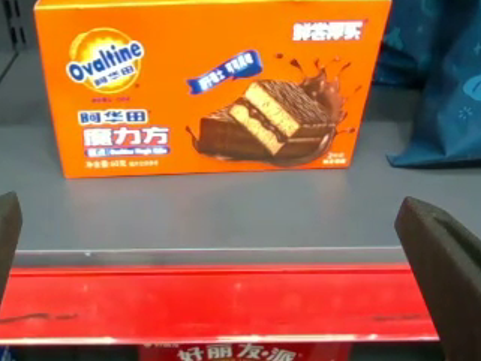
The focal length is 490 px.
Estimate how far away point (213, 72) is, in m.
0.27
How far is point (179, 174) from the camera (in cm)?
30.7
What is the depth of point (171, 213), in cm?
27.5
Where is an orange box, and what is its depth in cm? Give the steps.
Position in the image: (210, 69)
Opposite edges: (45, 81), (372, 74)
Apparent size = sqrt((372 - 45)**2 + (81 - 74)**2) = 327 px
Physical size ~ 17.9 cm
Distance from the camera = focal length * physical size / apparent size = 490 * 17.9 / 327 = 26.8 cm
